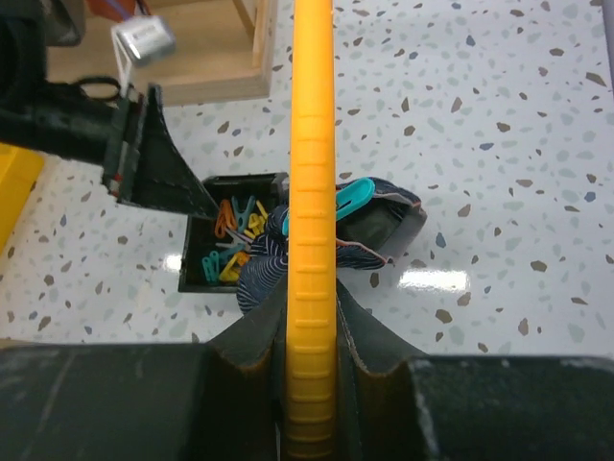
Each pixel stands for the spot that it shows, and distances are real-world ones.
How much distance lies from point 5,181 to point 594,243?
86.7 centimetres

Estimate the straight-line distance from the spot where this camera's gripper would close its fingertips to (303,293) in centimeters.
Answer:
6.1

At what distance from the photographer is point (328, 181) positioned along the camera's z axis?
0.091m

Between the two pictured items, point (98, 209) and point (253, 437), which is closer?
point (253, 437)

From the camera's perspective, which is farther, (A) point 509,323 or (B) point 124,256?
(B) point 124,256

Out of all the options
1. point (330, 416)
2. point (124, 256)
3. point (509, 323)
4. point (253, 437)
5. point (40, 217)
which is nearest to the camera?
point (253, 437)

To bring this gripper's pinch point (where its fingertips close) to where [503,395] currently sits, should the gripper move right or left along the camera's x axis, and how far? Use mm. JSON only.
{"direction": "right", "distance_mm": 17}

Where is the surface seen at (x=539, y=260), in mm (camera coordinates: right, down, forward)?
(289, 31, 480)

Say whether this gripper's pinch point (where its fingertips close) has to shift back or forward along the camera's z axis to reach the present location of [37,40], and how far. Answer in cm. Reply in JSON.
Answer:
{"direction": "forward", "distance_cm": 12.9}

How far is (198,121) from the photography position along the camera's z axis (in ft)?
2.079

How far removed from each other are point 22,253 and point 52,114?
1.436ft

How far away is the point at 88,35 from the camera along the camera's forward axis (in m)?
0.732

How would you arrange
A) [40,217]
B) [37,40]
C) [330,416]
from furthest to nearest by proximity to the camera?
[40,217] → [37,40] → [330,416]

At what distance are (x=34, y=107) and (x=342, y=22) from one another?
0.508 metres

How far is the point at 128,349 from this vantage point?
0.034m

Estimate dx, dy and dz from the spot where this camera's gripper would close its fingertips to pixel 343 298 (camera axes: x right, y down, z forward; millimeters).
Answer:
(10, 0, -38)

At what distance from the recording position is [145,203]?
319mm

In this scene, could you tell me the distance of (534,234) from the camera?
0.490 metres

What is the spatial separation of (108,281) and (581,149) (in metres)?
0.712

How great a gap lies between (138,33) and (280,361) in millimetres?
341

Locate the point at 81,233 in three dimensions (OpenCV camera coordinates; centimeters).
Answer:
(-38.2, -0.4, 61.2)

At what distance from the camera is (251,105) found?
62.4 centimetres

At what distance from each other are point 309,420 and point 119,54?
349 millimetres

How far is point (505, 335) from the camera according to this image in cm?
46.3

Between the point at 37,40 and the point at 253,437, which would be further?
the point at 37,40

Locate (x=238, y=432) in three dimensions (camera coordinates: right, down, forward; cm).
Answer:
(-1.1, 2.8, 5.3)

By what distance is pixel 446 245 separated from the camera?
506 mm
